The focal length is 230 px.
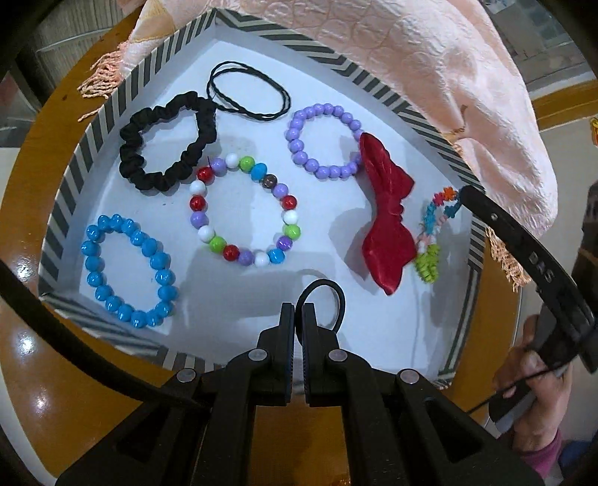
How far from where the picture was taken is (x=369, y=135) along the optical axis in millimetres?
144

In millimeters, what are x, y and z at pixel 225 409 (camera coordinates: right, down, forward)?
(-20, 44, 49)

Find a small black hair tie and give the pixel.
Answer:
(329, 295)

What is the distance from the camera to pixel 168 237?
4.57 inches

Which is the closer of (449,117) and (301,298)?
(301,298)

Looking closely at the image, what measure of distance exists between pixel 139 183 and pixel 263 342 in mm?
108

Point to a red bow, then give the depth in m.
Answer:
(389, 221), 0.148 m

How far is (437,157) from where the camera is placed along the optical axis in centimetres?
19.3

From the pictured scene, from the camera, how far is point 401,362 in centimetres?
18.1

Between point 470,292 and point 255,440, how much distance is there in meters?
0.243

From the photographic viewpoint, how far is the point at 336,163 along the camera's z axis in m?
0.159

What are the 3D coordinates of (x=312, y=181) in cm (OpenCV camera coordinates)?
(0.9, -4.7, 15.2)

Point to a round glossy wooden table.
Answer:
[75, 393]

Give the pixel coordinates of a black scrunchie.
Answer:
[168, 142]

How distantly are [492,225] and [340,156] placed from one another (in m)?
0.130

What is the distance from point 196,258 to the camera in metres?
0.122

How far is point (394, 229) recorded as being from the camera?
5.89 inches

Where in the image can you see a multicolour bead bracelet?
(243, 215)

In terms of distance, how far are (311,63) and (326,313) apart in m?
0.195

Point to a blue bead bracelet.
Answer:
(127, 273)

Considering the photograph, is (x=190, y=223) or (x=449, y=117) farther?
(x=449, y=117)

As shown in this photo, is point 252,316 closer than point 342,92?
Yes

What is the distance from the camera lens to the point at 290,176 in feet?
0.477
